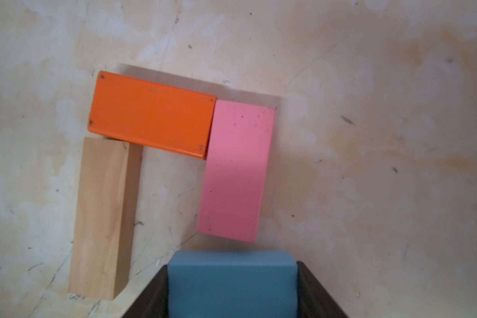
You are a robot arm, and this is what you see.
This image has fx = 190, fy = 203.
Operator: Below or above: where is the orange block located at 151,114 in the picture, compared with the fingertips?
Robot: above
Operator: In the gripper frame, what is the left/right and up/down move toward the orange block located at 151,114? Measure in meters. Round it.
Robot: left: 0.04 / up: 0.07
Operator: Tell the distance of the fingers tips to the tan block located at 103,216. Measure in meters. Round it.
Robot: 0.07
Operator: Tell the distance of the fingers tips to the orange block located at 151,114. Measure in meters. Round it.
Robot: 0.08
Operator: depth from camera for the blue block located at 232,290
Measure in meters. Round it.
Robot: 0.08
